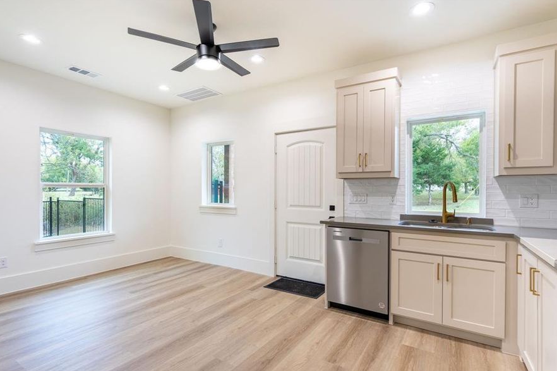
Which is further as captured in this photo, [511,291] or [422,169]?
[422,169]

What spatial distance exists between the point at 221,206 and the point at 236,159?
812 mm

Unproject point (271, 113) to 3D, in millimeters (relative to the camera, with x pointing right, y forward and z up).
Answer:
(-107, 4161, 1057)

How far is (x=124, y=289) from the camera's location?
3.54 m

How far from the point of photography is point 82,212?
4.20m

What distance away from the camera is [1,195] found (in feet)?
11.0

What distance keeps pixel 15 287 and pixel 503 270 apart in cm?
509

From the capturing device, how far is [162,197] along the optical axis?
5.23 metres

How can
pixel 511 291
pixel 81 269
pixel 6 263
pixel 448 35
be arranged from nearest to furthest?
pixel 511 291 < pixel 448 35 < pixel 6 263 < pixel 81 269

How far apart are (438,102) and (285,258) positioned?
8.84 ft

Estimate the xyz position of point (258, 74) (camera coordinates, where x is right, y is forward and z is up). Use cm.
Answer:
(-27, 378, 147)

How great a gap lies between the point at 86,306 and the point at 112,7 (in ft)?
9.60

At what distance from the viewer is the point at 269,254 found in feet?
13.5

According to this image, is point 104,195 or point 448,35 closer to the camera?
point 448,35

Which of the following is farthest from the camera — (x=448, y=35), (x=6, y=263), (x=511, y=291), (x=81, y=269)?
(x=81, y=269)

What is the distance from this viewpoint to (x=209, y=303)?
3.11 meters

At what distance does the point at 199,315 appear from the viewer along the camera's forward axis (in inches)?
111

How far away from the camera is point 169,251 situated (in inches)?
208

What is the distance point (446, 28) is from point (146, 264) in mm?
5114

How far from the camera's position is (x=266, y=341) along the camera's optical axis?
7.72ft

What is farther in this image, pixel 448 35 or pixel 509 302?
pixel 448 35

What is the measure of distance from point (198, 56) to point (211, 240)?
122 inches

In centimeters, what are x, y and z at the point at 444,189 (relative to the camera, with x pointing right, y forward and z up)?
(162, 276, -4)
